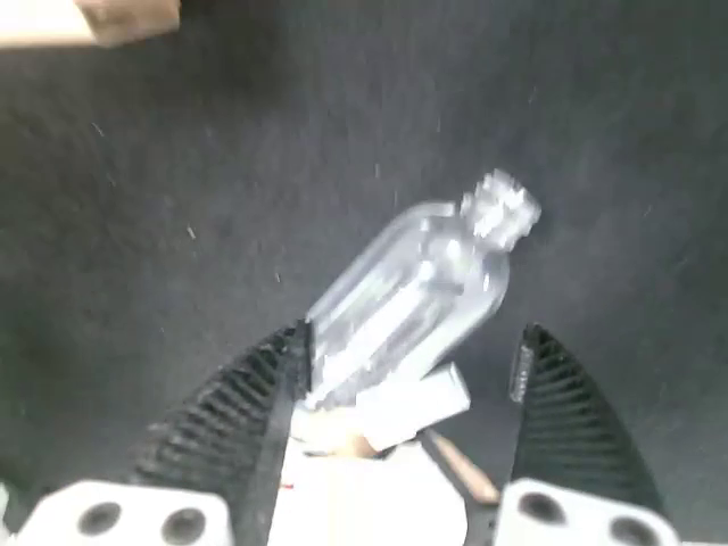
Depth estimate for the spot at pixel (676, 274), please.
178 millimeters
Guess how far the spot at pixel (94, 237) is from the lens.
184 millimeters
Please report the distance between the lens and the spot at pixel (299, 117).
160 millimeters
